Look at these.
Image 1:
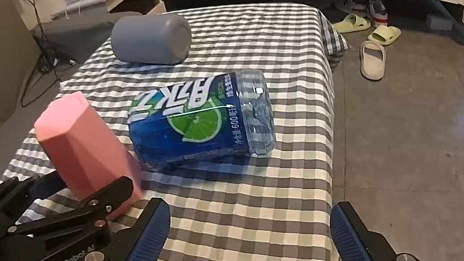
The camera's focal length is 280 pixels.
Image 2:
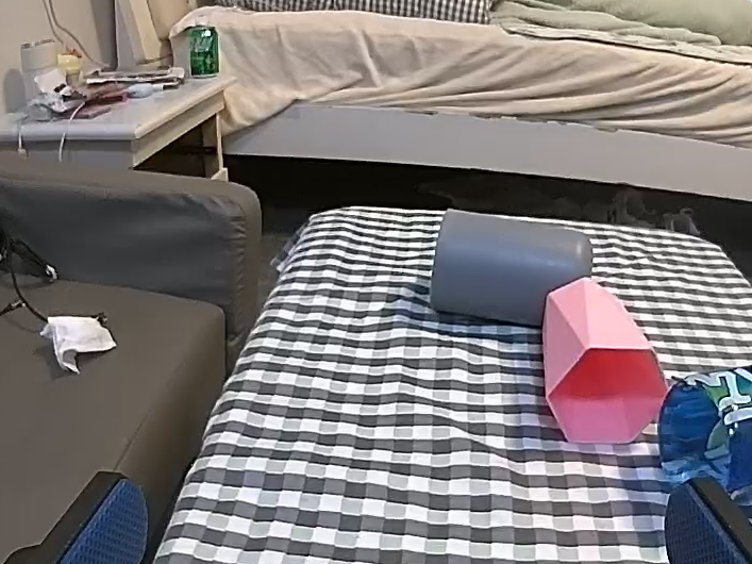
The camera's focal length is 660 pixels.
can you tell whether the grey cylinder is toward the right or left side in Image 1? left
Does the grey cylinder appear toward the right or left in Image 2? right
